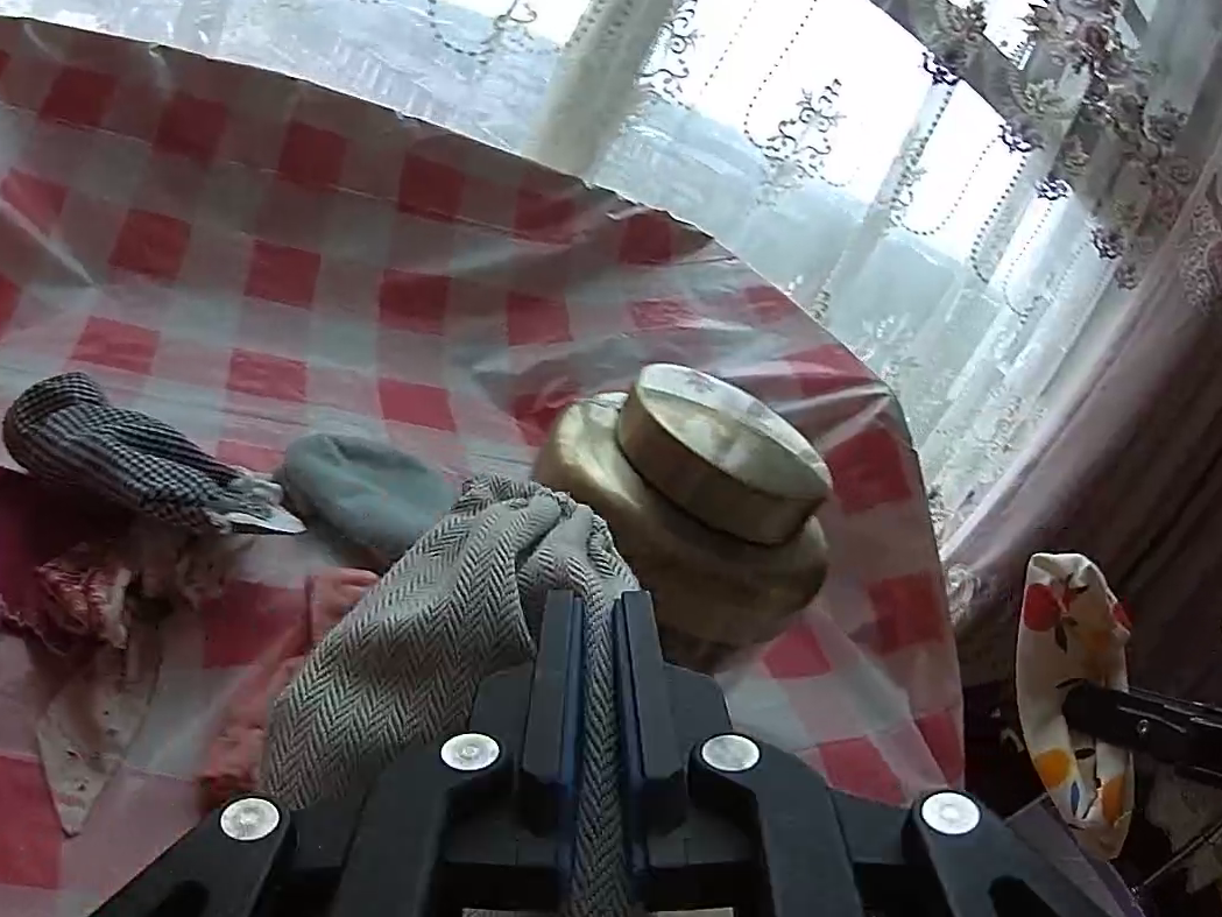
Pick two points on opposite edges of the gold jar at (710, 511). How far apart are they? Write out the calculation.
Real span ≈ 11.4 cm
Edges: (623, 394), (789, 618)
Span in the image = √((789 - 623)² + (618 - 394)²) = 279 px
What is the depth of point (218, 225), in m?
0.510
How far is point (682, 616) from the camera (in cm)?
26.0
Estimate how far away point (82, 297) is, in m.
0.419
